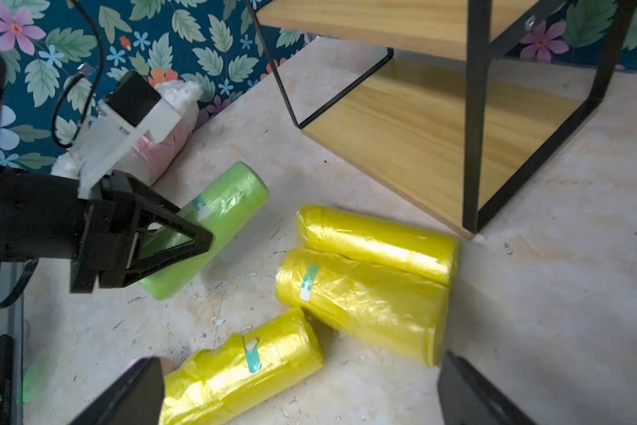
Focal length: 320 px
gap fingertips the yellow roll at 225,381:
17.1 cm
